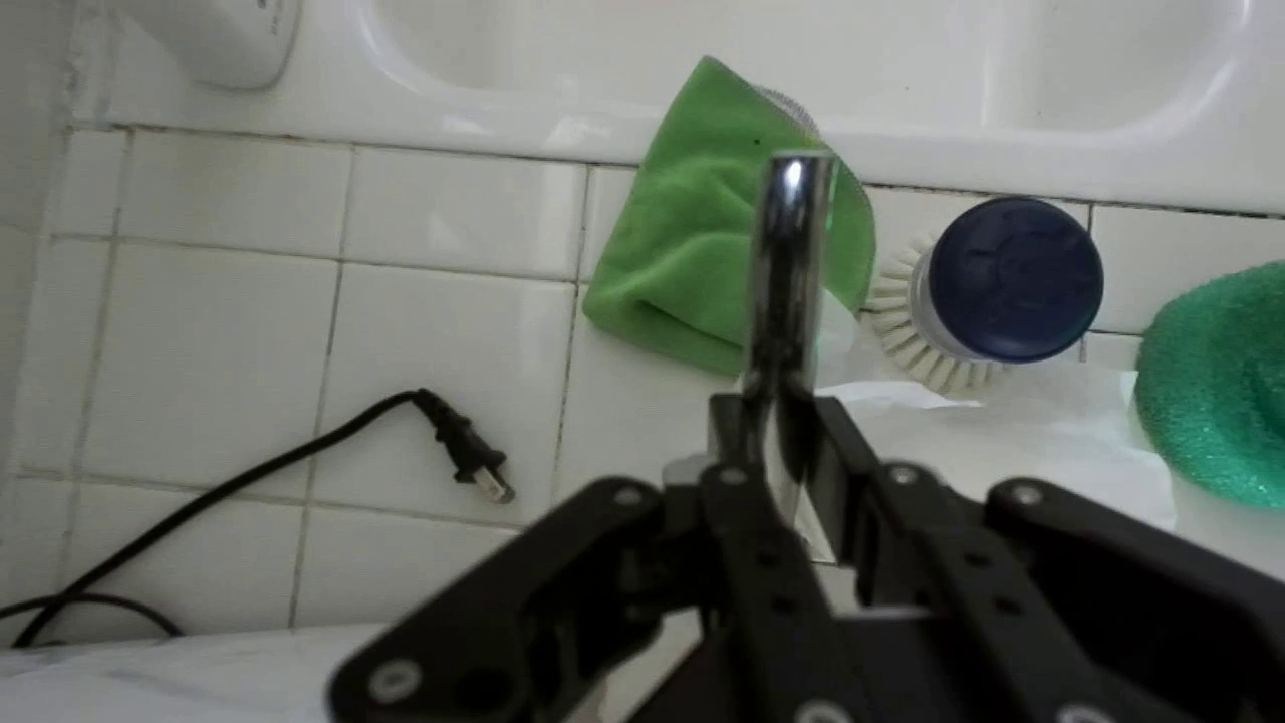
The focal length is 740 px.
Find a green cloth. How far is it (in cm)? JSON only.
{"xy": [694, 251], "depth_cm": 31.3}
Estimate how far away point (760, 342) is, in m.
0.18
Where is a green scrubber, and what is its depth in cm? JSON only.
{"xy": [1220, 387], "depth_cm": 28.1}
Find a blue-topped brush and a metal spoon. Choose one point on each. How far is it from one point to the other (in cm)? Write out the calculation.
Blue-topped brush: at (1014, 278), depth ≈ 25.1 cm
Metal spoon: at (790, 260), depth ≈ 16.9 cm
Gap across the image ≈ 9.3 cm
Depth gap = 25.1 - 16.9 = 8.2 cm
Total distance = sqrt(gap across the image^2 + depth gap^2) = sqrt(9.3^2 + 8.2^2) = 12.4 cm
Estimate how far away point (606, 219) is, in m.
0.34
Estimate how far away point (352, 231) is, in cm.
34.4
